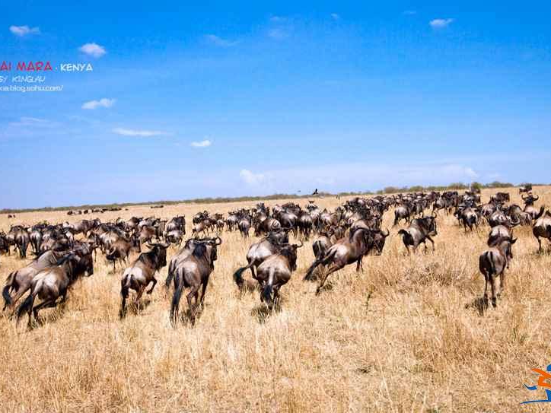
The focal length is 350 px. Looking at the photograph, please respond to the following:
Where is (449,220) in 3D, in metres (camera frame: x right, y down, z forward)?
(11.95, 1.01, 23.30)

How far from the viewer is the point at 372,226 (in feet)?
50.7

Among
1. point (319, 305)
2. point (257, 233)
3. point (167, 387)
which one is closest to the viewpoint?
point (167, 387)

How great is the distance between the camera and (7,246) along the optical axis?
2080 centimetres

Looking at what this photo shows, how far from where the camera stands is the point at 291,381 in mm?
5053

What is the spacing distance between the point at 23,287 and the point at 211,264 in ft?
14.6

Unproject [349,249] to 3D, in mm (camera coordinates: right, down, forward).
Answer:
(1996, 1145, 9270)

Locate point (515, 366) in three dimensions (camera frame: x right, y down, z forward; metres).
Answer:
(3.41, 2.29, 4.75)

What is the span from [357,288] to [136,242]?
1193cm

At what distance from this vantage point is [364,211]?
20.3 metres

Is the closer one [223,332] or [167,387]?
[167,387]

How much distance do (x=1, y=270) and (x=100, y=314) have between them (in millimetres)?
10334

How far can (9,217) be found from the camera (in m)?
55.5

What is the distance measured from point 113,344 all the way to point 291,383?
3645mm

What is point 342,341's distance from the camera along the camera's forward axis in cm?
631

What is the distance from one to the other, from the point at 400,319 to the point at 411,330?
0.83 meters

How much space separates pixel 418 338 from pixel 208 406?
11.3 feet

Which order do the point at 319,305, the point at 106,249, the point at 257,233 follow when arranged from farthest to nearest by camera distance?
the point at 257,233, the point at 106,249, the point at 319,305

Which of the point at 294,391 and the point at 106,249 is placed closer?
the point at 294,391

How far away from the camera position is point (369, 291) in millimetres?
8592

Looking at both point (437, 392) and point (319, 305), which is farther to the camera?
point (319, 305)

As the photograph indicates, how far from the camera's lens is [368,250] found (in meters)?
12.4

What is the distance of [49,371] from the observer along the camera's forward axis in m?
5.68
